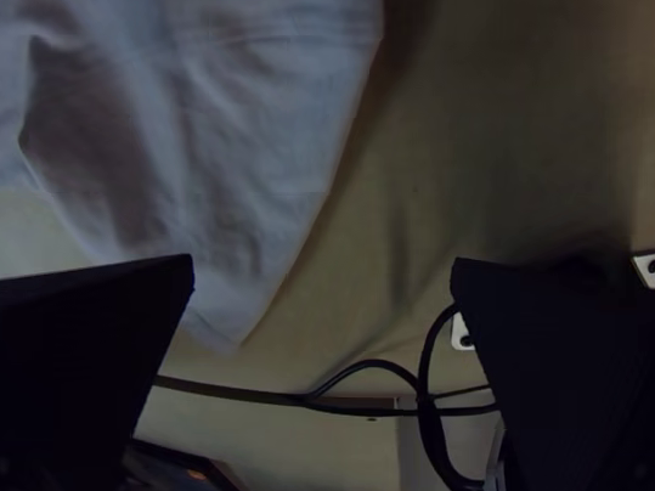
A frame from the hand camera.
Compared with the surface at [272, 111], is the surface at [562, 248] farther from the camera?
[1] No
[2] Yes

[2] Yes

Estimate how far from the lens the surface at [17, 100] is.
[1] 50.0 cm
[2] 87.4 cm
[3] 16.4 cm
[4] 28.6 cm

[3] 16.4 cm

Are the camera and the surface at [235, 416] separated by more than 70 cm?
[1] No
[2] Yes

[1] No

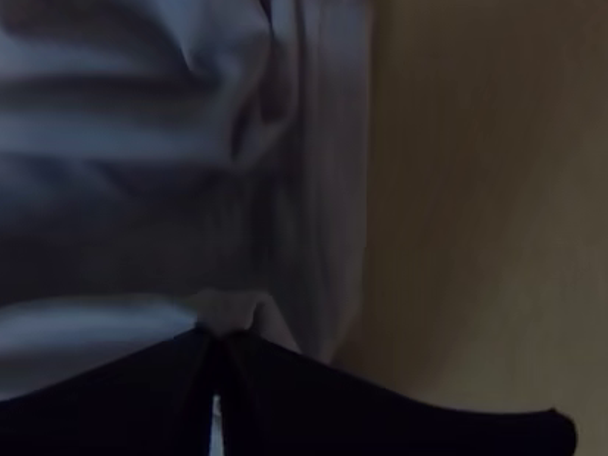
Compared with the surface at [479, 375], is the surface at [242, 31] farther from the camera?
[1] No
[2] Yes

[1] No

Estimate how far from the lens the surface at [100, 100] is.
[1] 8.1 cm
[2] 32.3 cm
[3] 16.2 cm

[3] 16.2 cm

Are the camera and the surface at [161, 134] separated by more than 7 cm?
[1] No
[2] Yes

[2] Yes

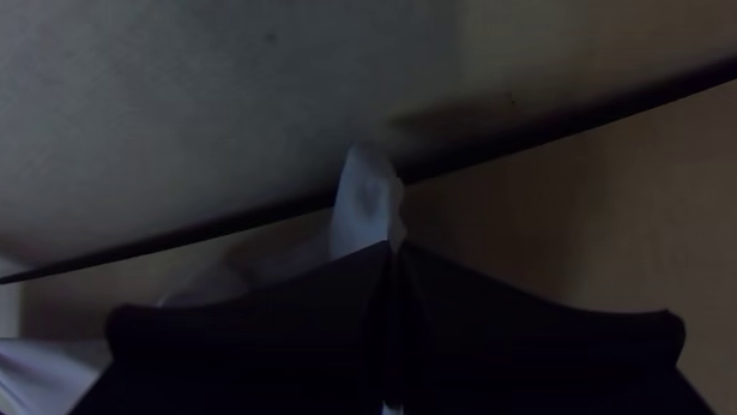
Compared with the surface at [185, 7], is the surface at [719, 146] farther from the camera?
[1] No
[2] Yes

[2] Yes

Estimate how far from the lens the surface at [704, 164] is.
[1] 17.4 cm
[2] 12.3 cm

[2] 12.3 cm

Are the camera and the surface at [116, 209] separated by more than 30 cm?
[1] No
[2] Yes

[1] No

